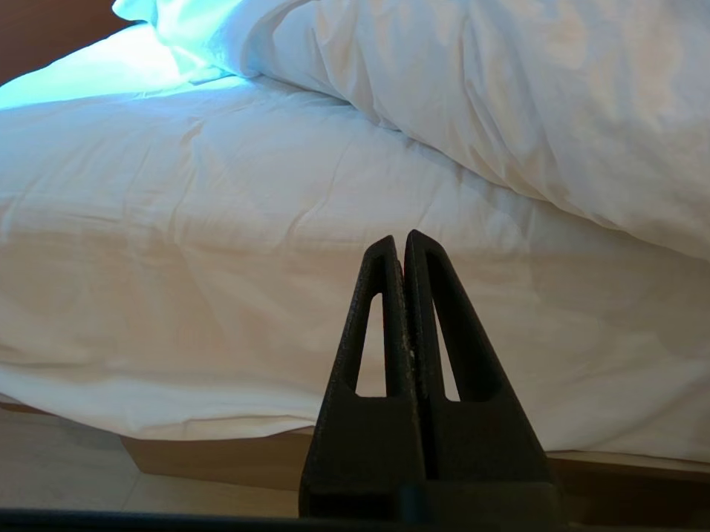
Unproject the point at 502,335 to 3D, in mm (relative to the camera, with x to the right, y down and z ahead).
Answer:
(127, 60, 412)

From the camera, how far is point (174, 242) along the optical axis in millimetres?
419

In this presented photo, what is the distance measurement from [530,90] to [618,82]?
50mm

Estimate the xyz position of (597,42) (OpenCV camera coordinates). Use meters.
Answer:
(0.154, -0.142, 0.305)

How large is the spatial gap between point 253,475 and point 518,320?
0.532m

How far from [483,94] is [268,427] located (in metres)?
0.373

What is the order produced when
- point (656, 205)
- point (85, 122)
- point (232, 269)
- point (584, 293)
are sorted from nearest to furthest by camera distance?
point (656, 205) < point (584, 293) < point (232, 269) < point (85, 122)

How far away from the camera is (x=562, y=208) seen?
0.329 meters

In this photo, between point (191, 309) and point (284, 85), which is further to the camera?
point (284, 85)

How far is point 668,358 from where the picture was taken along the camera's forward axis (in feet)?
1.290

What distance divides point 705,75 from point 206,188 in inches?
14.35

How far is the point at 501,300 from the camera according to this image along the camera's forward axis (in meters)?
0.396

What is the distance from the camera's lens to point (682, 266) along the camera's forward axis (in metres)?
0.351

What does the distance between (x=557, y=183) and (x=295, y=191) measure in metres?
0.205

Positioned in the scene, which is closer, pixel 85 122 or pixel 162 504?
pixel 85 122

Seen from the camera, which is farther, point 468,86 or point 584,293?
point 584,293

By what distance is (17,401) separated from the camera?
1.813 feet

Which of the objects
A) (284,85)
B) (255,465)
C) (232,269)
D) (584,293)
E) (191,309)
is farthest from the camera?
(255,465)

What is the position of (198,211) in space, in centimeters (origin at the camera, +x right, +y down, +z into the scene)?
(-13.2, -4.6, 41.1)

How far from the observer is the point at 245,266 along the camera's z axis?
416 millimetres

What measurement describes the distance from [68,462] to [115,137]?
63.1cm

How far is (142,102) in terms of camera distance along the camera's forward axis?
1.766 ft

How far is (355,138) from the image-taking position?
442 millimetres
